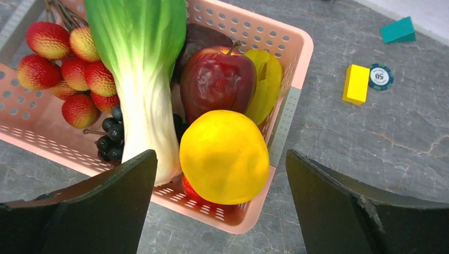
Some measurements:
With the gripper as reference, the bok choy at (137, 26) sits to the left.
The approach depth from the fingertips to the bok choy at (137, 26) is about 104 millimeters.
